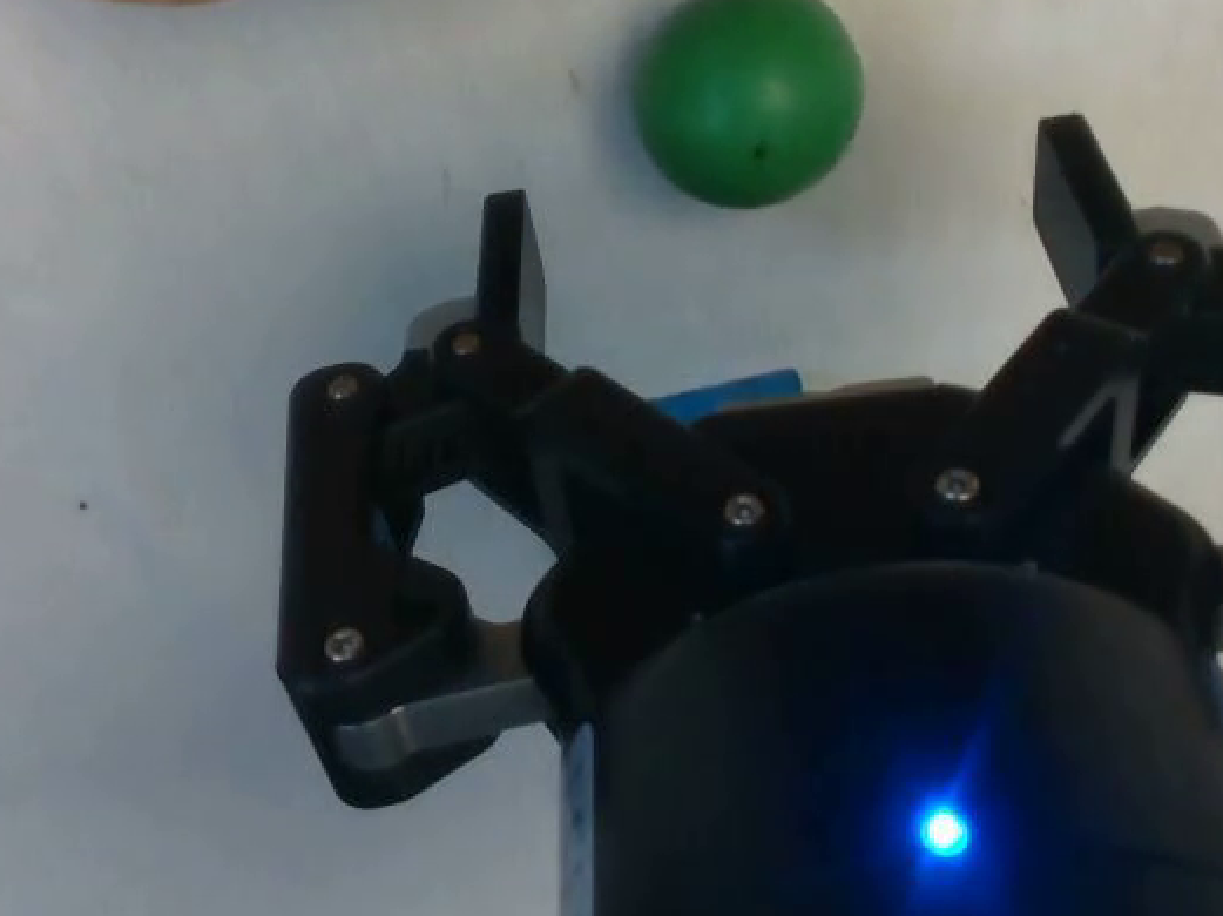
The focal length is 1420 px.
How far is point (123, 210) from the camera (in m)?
0.312
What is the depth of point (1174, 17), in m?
0.295
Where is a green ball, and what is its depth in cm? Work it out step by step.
Pixel: (749, 90)
Endpoints: (646, 145), (852, 42)
Size in the image = sqrt((852 - 646)^2 + (145 - 42)^2) = 230 px
Physical size ≈ 4.2 cm
Depth = focal length * physical size / size in the image = 1420 * 4.2 / 230 = 25.9 cm
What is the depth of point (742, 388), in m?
0.341
